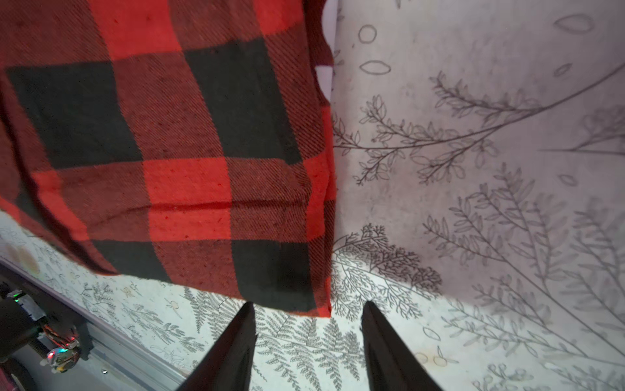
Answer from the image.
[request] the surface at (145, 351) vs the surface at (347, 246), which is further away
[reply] It's the surface at (145, 351).
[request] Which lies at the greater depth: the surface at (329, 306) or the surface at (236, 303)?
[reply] That's the surface at (236, 303).
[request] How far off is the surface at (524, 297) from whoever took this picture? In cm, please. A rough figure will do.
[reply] About 9 cm.
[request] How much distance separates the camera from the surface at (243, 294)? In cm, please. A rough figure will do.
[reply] Approximately 12 cm.
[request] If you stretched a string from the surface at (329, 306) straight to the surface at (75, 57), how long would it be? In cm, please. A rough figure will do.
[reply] Looks like 15 cm.
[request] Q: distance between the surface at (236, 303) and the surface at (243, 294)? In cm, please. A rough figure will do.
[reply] Looks like 5 cm.
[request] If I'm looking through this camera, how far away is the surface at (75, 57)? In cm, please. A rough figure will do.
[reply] About 9 cm from the camera.
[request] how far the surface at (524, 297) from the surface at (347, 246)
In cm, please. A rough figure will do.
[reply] Around 7 cm.
